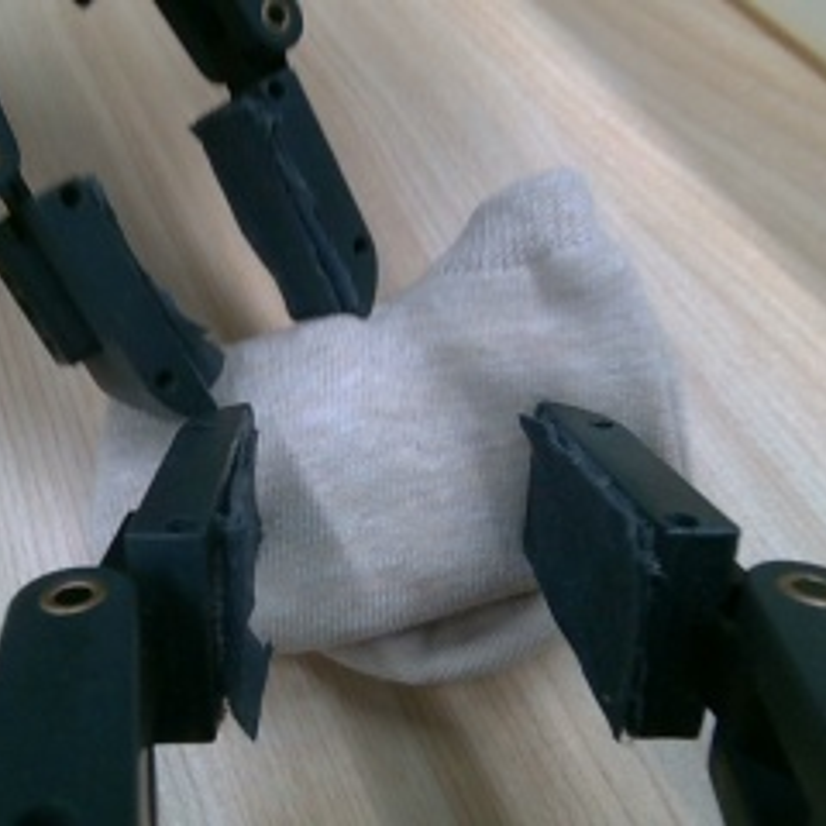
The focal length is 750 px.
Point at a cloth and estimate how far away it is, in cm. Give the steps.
Pixel: (387, 397)
Edge pixels: (370, 320), (552, 639)
Apparent size = √((552 − 370)² + (639 − 320)²) = 367 px
Actual size ≈ 5.7 cm
Distance = focal length × actual size / apparent size = 750 × 5.7 / 367 = 11.6 cm
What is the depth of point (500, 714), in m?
0.12
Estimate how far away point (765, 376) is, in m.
0.14
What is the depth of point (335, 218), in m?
0.12
